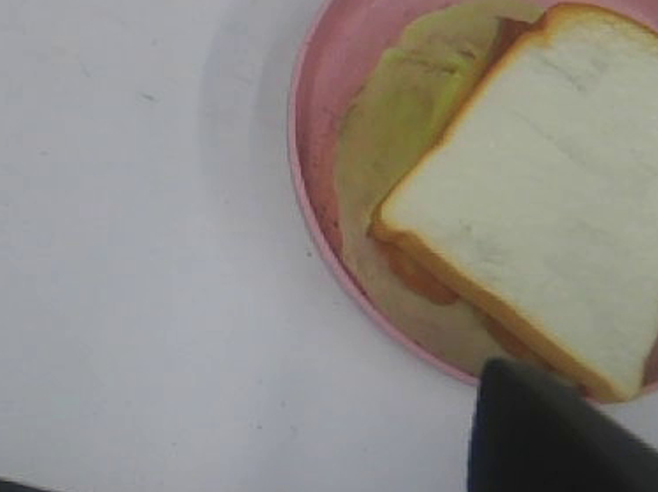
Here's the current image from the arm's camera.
<question>Do you need to move left to be aligned with the sandwich @ x=562, y=215?
Options: No | Yes</question>
<answer>No</answer>
<question>Is the gripper's aim off the round pink plate @ x=335, y=74 by no more than 0.03 m?
Options: No | Yes</question>
<answer>No</answer>
<question>If we only count the gripper's forward direction, how far is the round pink plate @ x=335, y=74 from the fingertips?
Options: 1.316 m | 0.274 m | 0.601 m | 0.125 m</question>
<answer>0.274 m</answer>
<question>find the forward offset of the sandwich @ x=562, y=215 from the fingertips along the gripper's pointing direction
Options: 0.044 m | 0.021 m | 0.201 m | 0.094 m</question>
<answer>0.201 m</answer>
